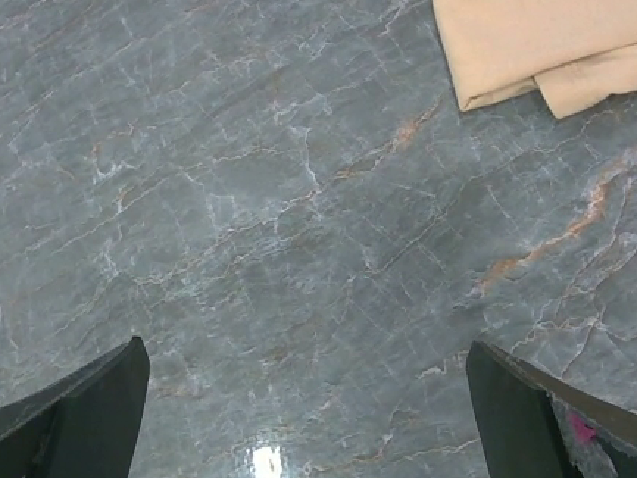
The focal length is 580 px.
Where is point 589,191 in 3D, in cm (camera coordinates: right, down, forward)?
(14.5, -2.5, 31.1)

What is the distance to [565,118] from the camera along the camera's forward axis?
12.82 inches

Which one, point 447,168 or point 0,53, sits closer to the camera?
point 447,168

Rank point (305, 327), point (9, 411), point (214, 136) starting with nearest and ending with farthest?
point (9, 411) → point (305, 327) → point (214, 136)

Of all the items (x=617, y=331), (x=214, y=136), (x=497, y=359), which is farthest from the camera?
(x=214, y=136)

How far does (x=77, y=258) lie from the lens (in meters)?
0.390

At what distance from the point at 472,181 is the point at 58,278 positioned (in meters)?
0.279

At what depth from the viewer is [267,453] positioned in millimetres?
318

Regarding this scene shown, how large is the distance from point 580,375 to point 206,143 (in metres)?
0.266

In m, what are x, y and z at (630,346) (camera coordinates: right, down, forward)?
(0.156, 0.054, 0.284)

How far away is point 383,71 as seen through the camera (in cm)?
36.6

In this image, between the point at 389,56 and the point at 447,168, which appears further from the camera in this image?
the point at 389,56

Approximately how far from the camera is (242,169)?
1.227 ft

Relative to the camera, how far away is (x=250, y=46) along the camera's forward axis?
399 millimetres

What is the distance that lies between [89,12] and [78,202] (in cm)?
15.7

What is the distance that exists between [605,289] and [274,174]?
0.201 meters

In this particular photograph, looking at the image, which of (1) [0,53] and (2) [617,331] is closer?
(2) [617,331]

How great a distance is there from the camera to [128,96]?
1.368 ft

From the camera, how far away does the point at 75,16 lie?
1.487ft

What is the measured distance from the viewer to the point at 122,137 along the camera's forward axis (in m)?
0.408

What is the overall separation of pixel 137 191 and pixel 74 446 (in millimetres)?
308

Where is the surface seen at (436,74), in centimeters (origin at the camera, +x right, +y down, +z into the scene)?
(7.1, -10.0, 35.5)

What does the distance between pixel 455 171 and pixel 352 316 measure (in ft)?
0.336
